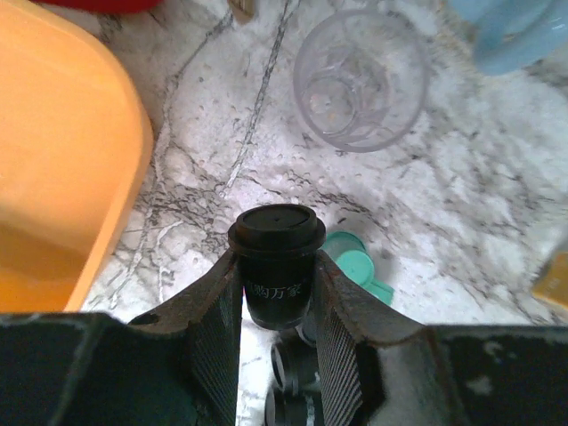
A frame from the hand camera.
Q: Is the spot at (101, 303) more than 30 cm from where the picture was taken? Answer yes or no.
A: no
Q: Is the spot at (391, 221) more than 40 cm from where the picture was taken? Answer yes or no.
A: no
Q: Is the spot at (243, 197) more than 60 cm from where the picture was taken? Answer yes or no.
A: no
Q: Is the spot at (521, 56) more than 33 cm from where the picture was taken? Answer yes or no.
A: no
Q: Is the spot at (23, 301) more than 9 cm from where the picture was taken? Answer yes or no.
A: yes
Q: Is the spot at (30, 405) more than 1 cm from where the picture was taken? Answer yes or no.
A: yes
